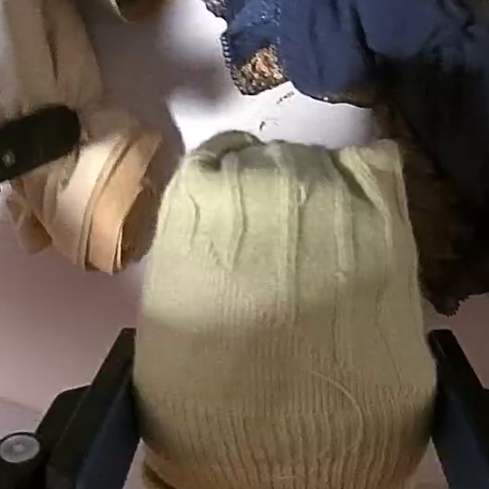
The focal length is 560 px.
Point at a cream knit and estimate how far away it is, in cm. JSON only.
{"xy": [286, 366], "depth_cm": 9.3}
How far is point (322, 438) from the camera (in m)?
0.089
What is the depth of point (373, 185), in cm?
11.0
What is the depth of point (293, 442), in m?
0.089
